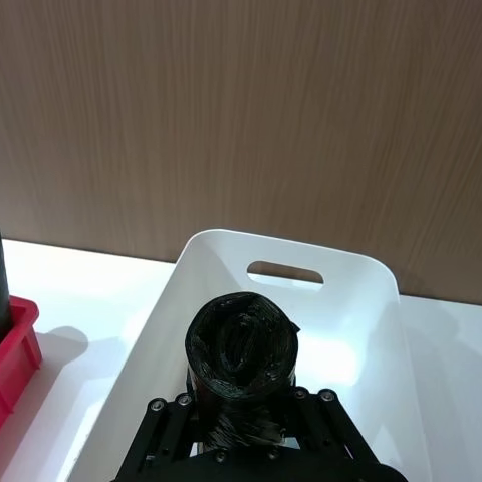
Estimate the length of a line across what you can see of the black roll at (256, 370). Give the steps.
Physical span: about 3.3 cm
Endpoints: (189, 370), (293, 370)
Span in the image = 293 - 189 = 104 px
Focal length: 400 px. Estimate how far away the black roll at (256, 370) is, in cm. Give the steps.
Depth = focal length * physical span / span in the image = 400 * 3.3 / 104 = 12.7 cm
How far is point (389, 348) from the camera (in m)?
0.325
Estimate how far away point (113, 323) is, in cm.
44.4
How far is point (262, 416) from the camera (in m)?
0.126
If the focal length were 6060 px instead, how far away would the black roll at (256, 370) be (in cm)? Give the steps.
Depth = focal length * physical span / span in the image = 6060 * 3.3 / 104 = 192.3 cm
